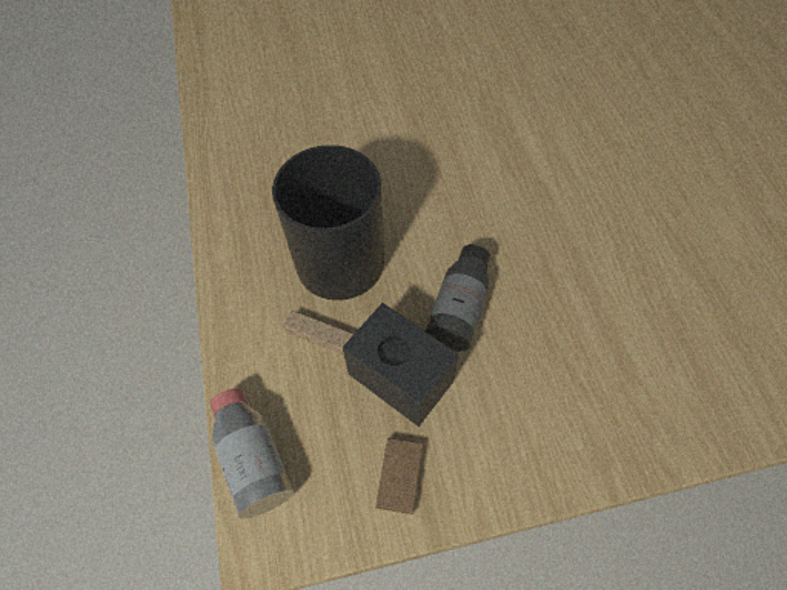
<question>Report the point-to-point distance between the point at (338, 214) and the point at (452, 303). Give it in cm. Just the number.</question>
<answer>16</answer>
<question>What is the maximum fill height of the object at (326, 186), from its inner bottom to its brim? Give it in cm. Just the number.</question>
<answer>12</answer>
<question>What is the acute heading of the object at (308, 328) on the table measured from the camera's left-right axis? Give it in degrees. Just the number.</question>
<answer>23</answer>
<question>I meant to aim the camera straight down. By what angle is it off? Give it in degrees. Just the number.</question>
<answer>29</answer>
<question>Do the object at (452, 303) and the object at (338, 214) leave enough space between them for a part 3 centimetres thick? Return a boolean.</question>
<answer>true</answer>
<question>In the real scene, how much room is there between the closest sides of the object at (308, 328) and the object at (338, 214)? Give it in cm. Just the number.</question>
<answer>3</answer>
